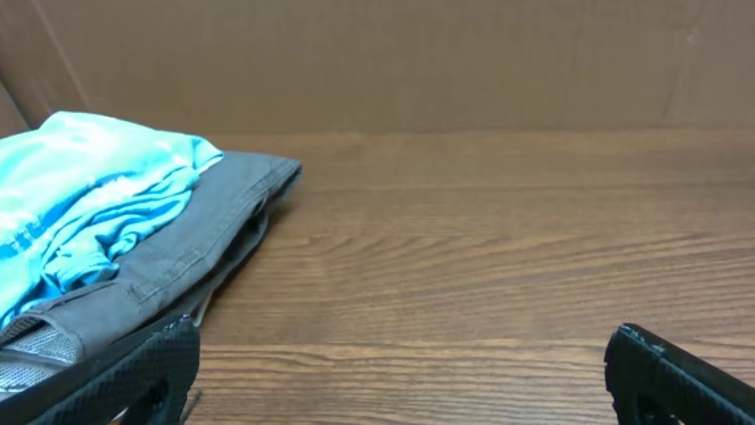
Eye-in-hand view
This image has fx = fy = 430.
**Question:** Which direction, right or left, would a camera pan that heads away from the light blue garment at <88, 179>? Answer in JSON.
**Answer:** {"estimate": "right"}

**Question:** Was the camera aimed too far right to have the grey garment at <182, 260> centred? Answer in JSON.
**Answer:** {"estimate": "yes"}

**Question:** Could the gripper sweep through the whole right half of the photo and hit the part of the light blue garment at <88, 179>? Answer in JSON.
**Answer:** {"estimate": "no"}

